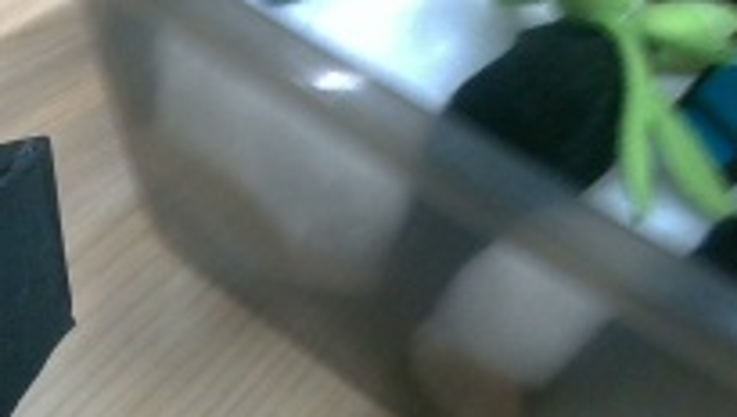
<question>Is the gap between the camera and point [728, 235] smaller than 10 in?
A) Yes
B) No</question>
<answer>A</answer>
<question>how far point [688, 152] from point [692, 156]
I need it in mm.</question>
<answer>1 mm</answer>
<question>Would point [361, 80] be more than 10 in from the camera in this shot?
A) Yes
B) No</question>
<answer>B</answer>
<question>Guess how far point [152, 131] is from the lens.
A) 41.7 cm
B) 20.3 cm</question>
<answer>B</answer>
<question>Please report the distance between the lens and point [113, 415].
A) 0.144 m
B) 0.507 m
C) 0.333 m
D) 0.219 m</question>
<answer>D</answer>
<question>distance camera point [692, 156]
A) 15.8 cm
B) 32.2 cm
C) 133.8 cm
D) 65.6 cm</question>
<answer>A</answer>
